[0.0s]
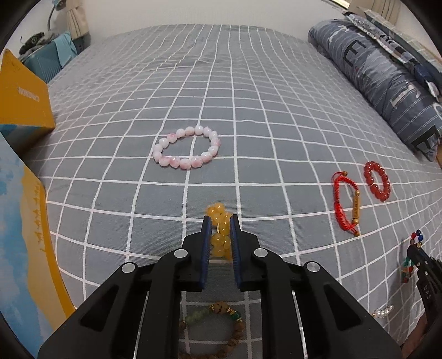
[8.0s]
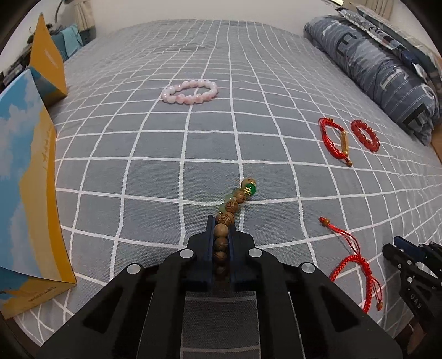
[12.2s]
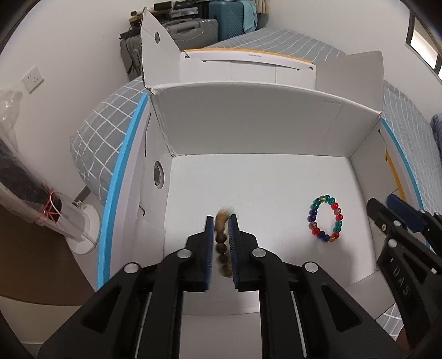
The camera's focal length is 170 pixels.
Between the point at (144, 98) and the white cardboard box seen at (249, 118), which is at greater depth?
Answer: white cardboard box seen at (249, 118)
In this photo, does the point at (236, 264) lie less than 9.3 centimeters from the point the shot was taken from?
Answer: yes
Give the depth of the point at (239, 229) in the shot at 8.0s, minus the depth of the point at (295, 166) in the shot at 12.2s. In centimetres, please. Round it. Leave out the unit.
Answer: -13
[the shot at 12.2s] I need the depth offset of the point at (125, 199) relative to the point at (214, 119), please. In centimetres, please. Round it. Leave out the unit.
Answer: -9
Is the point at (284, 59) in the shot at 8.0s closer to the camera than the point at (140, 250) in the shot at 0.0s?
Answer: no
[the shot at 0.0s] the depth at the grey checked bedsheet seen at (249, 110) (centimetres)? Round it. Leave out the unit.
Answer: 25
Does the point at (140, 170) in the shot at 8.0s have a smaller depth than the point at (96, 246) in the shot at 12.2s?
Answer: yes
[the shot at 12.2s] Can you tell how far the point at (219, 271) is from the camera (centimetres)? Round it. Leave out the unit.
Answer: 18
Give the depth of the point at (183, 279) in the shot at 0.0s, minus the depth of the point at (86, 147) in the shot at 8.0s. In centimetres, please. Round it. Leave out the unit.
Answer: -8
